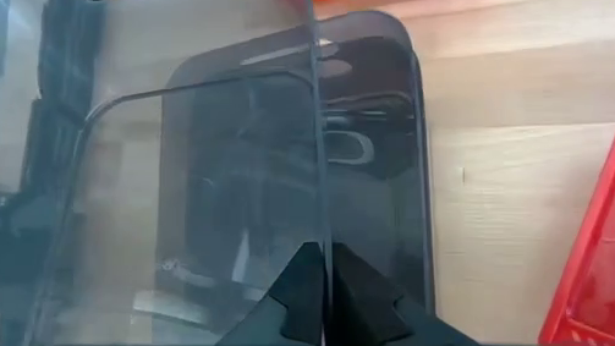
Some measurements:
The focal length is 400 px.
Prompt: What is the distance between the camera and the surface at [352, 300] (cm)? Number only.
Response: 7.2

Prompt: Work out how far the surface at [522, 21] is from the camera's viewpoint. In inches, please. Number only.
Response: 10.1

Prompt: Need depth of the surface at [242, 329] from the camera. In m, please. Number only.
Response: 0.059

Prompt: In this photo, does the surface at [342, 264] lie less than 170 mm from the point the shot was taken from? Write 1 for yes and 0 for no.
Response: 1

